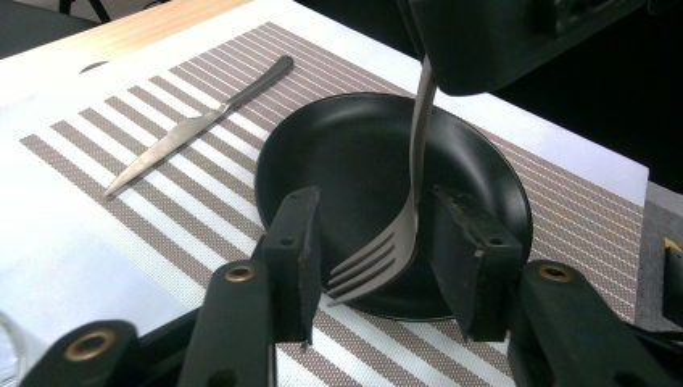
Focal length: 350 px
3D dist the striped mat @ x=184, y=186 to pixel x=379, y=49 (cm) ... 29
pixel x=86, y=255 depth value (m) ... 0.22
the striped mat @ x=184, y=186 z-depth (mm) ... 266
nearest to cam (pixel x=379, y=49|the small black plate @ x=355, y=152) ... small black plate @ x=355, y=152
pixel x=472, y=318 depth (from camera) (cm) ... 8
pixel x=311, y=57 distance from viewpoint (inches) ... 16
